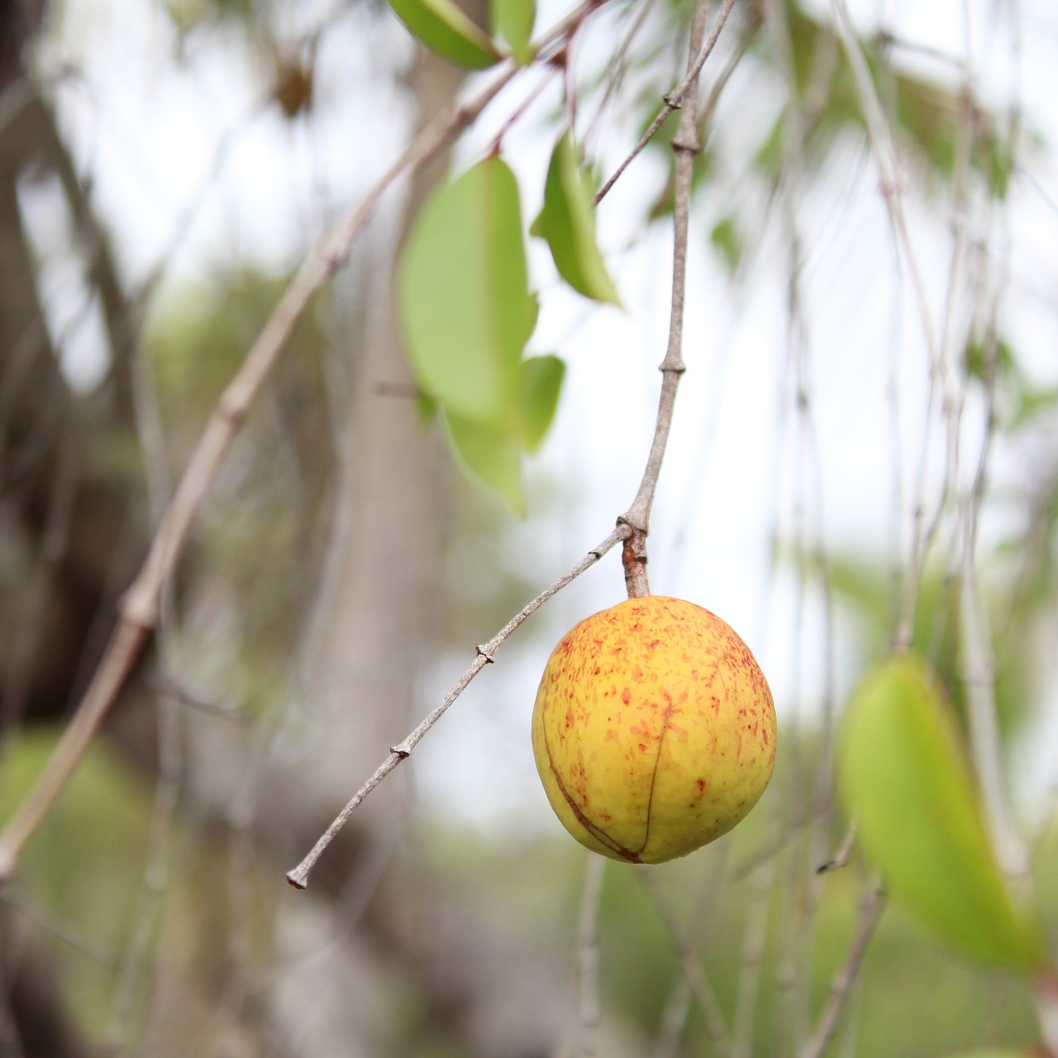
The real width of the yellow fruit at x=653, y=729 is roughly 4.5 centimetres.
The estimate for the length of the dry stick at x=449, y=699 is 7.9 centimetres.
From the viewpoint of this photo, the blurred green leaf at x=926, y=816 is 20.4 centimetres away.
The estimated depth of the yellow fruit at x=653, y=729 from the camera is 27.3 centimetres.
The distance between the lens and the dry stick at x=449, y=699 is 24.2 centimetres.
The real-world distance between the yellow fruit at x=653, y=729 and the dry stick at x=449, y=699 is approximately 4.9 centimetres.
